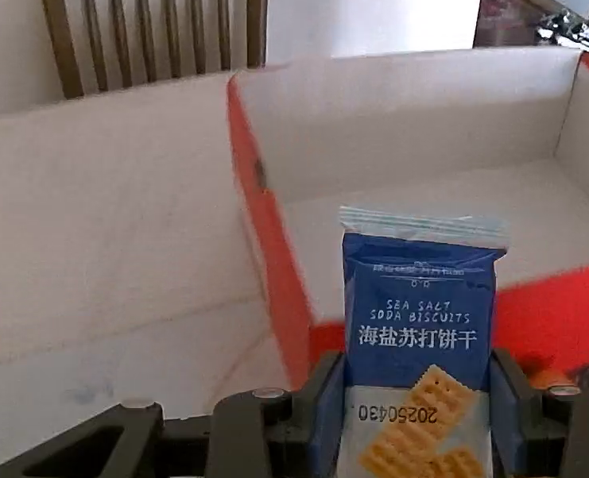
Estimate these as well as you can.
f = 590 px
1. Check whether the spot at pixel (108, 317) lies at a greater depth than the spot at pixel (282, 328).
Yes
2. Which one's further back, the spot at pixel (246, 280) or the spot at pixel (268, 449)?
The spot at pixel (246, 280)
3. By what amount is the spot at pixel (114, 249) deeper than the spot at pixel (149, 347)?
6.3 centimeters
